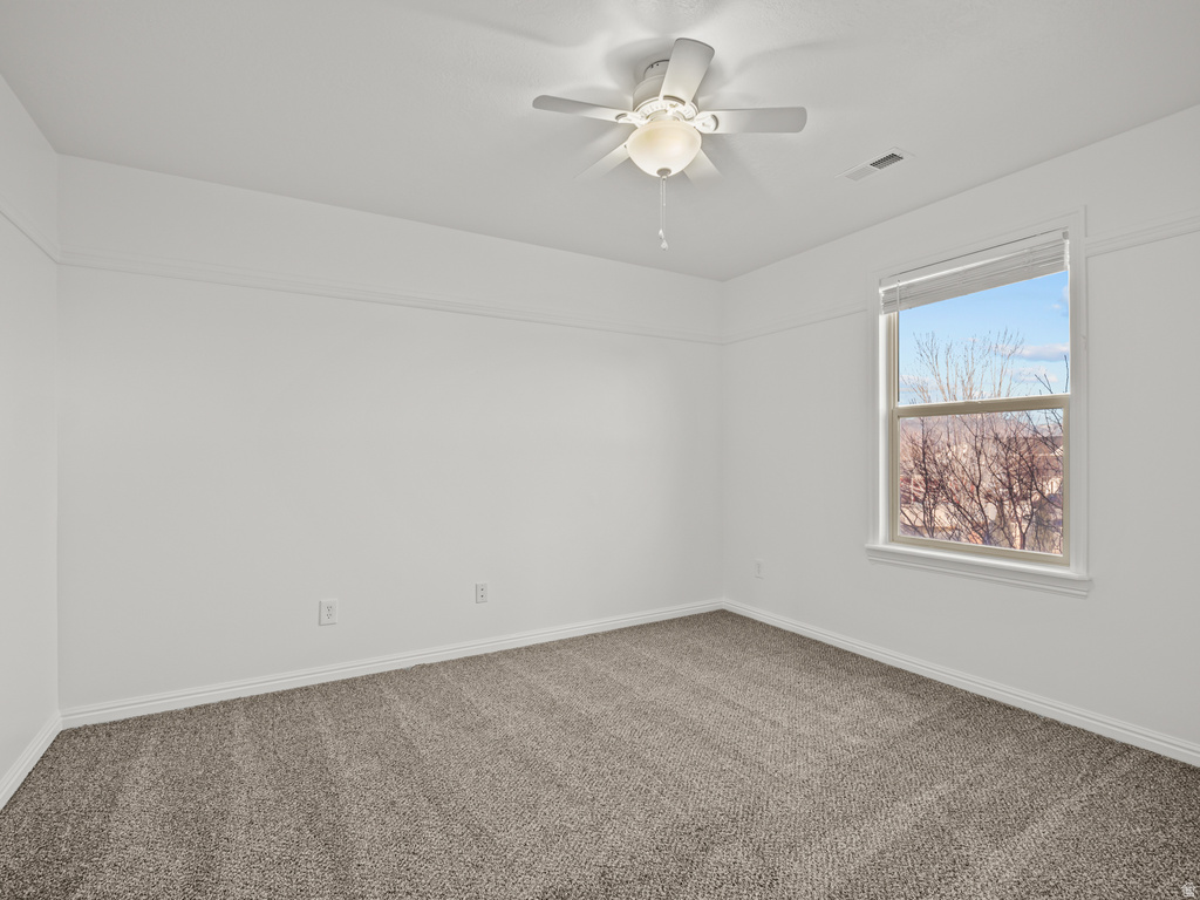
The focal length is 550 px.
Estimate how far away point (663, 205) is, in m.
1.847
